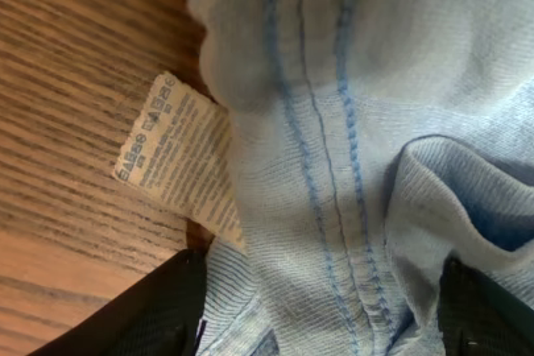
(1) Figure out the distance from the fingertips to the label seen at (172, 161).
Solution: 4.1 centimetres
